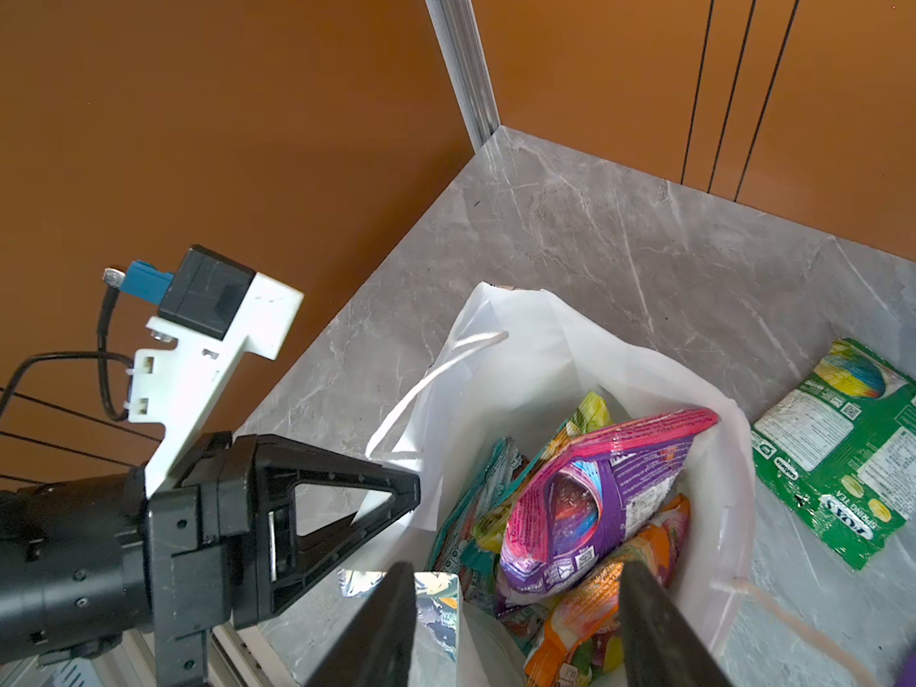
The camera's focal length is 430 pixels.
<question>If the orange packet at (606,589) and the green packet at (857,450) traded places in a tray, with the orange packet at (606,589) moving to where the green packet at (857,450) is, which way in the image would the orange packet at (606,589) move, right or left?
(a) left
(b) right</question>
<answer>b</answer>
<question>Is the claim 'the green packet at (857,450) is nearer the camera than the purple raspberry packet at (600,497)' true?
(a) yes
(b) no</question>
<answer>b</answer>
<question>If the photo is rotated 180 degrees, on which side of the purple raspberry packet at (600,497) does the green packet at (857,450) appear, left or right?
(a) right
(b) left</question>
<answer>b</answer>
